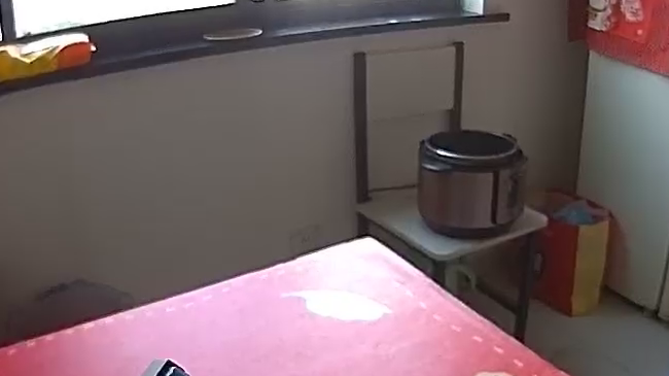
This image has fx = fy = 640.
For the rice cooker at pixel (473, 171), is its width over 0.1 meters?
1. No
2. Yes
2
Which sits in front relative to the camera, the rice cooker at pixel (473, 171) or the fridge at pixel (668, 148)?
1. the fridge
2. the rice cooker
2
